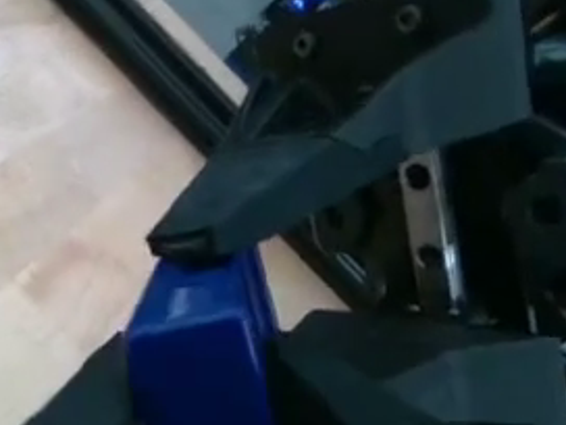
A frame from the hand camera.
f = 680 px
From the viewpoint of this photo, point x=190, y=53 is 0.567 m away.
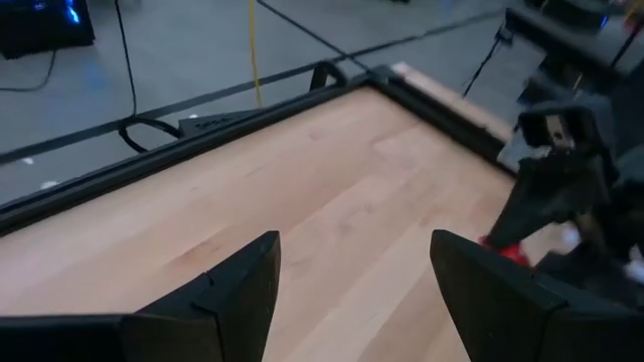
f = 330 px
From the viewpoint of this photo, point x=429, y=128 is 0.604 m away.
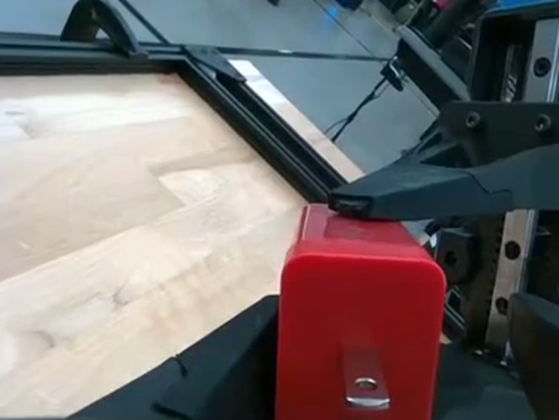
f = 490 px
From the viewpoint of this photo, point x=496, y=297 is 0.149 m away.
